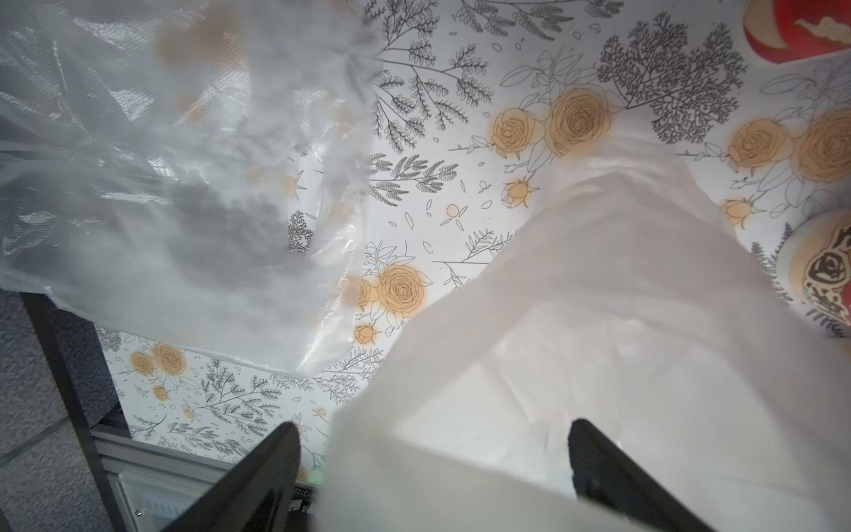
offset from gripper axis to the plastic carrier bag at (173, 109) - Left by 8.1 inches, up by 3.3 inches
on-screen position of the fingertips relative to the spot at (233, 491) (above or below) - Above
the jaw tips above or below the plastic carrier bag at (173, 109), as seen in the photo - Below
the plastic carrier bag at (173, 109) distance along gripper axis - 8.0 inches
